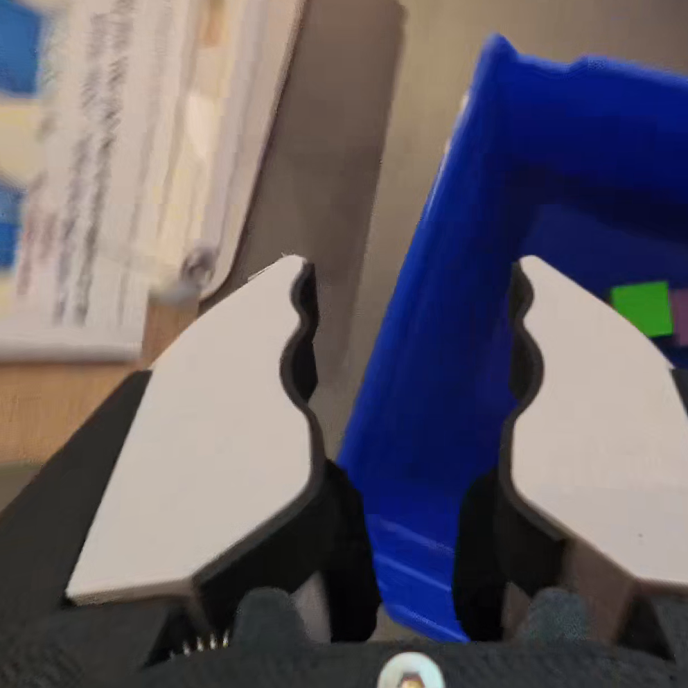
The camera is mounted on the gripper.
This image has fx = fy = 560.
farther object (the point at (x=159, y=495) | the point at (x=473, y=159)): point at (x=473, y=159)
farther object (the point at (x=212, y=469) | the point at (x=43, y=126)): point at (x=43, y=126)
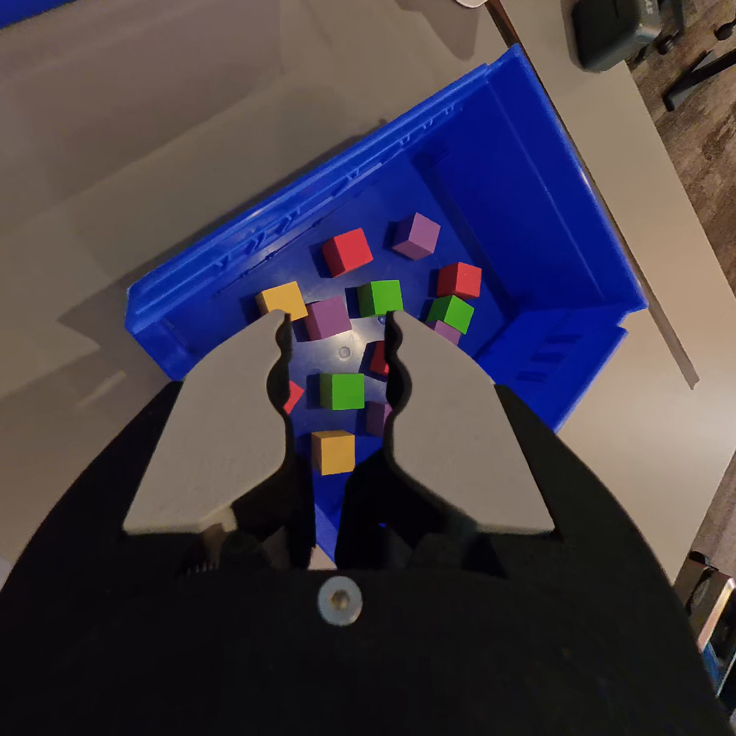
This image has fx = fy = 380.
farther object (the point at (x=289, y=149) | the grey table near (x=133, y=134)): point at (x=289, y=149)
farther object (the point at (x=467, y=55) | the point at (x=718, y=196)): point at (x=718, y=196)
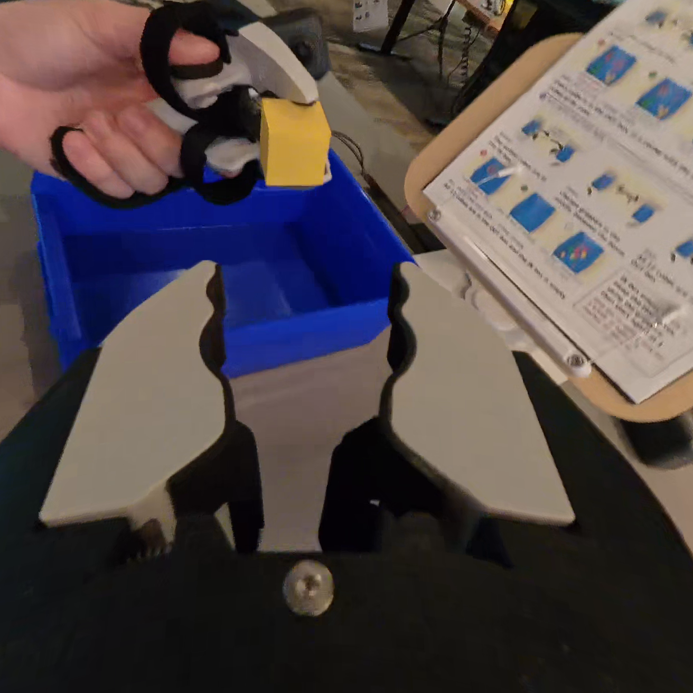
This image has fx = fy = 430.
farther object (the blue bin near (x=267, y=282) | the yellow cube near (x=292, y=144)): blue bin
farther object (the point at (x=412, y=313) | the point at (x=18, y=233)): point at (x=18, y=233)
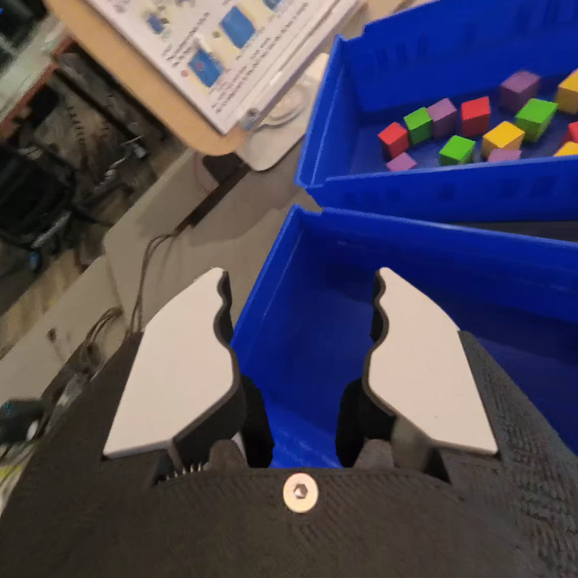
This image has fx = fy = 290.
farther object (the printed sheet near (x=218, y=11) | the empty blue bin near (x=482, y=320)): printed sheet
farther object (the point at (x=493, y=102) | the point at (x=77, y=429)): point at (x=493, y=102)
